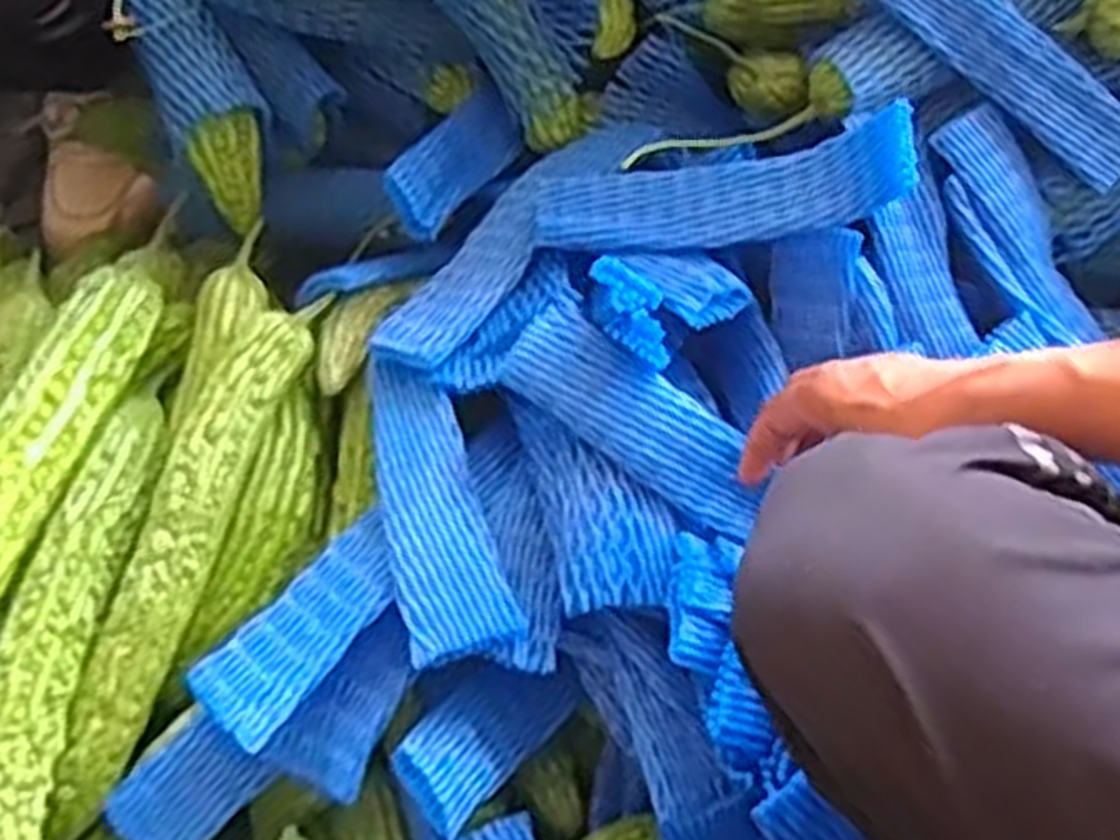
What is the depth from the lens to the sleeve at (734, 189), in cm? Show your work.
Opposite edges: (534, 242), (917, 152)
Physical span parallel to the image plane ≈ 22.4 cm
Apparent span = √((917 - 534)² + (242 - 152)²) = 393 px
Focal length ≈ 1210 px
Distance from the camera = focal length × physical span / apparent span = 1210 × 22.4 / 393 = 69.0 cm
